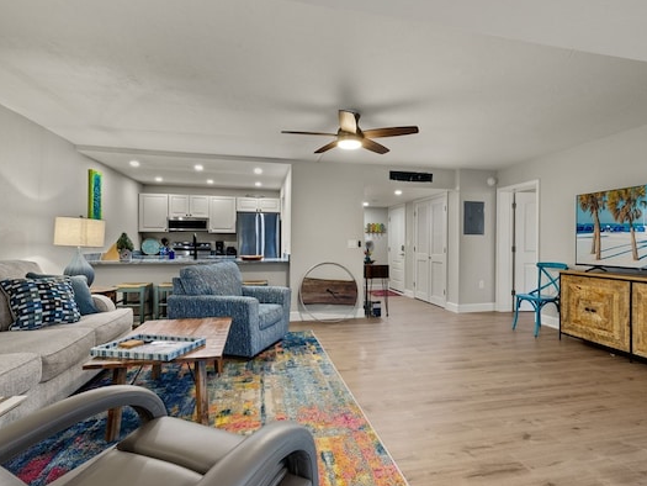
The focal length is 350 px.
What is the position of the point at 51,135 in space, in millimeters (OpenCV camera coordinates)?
(-3093, -1224, 4228)

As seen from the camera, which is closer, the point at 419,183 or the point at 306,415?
the point at 306,415

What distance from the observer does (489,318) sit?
205 inches

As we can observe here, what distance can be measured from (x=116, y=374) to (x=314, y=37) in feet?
7.89

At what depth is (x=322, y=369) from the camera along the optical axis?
314 cm

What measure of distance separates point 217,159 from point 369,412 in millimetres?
4026

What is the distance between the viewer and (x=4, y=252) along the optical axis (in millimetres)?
3476

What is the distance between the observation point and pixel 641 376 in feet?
9.46

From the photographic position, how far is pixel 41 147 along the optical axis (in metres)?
4.04

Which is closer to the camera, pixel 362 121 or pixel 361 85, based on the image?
pixel 361 85

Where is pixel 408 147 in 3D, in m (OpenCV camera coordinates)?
(1.12, -1.25, 4.57)

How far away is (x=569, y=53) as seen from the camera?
2245 millimetres

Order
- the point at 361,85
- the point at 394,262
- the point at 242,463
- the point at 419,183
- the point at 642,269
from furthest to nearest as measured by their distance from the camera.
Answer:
the point at 394,262 → the point at 419,183 → the point at 642,269 → the point at 361,85 → the point at 242,463

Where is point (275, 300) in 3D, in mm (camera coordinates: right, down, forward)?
(-540, 659, 4044)

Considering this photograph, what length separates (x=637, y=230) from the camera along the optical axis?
341 centimetres

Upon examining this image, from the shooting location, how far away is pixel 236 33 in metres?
2.21

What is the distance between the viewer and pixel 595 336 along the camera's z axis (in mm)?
3576

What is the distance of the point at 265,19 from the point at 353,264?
3.85m

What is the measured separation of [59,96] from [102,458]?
3.28 m

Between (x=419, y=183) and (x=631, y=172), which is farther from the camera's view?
(x=419, y=183)

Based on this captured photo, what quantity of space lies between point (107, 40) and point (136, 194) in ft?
16.9

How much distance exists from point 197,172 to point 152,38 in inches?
152

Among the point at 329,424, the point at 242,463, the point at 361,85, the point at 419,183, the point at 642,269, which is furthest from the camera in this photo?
the point at 419,183
